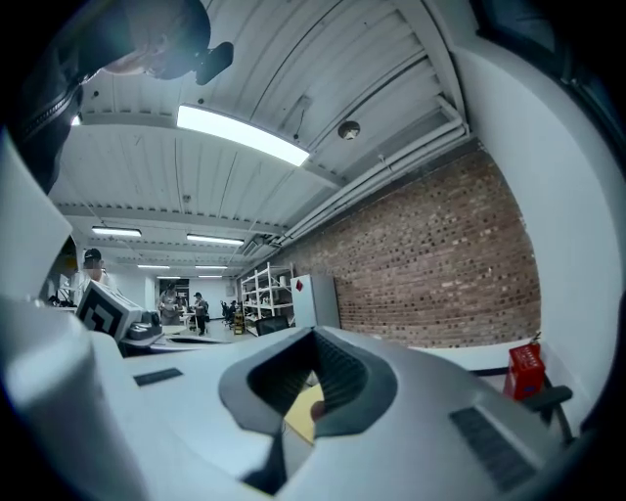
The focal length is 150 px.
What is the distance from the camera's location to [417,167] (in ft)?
4.960

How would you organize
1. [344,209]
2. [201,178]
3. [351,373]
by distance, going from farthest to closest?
[344,209] → [201,178] → [351,373]

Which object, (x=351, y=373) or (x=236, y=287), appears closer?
(x=351, y=373)

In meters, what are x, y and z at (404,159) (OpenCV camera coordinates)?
(1.003, -1.052, 1.356)

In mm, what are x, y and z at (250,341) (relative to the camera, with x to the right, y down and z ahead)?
(-47, 65, 93)

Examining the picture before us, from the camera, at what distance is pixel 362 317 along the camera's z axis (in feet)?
6.663

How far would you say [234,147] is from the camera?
117.5 centimetres

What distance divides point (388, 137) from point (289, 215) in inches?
88.52

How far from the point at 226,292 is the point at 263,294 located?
2.234 metres

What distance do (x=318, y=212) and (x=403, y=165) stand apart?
4.515ft

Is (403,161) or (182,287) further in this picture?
(182,287)

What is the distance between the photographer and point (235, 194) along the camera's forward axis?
2.066 metres

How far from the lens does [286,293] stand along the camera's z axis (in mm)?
3518

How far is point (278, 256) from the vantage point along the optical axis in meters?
4.163

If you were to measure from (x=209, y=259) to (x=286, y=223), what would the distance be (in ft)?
10.025

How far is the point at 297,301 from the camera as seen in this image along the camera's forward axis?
7.317ft

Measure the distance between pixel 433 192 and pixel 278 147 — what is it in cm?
174.0

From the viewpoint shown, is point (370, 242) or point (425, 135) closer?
point (425, 135)

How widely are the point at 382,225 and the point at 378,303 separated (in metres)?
1.070

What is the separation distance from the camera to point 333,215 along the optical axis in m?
2.555

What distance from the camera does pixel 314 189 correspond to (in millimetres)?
2319

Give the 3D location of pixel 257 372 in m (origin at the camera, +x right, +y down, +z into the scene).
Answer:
(-0.034, 0.070, 0.069)

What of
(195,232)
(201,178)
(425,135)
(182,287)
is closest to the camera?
(425,135)
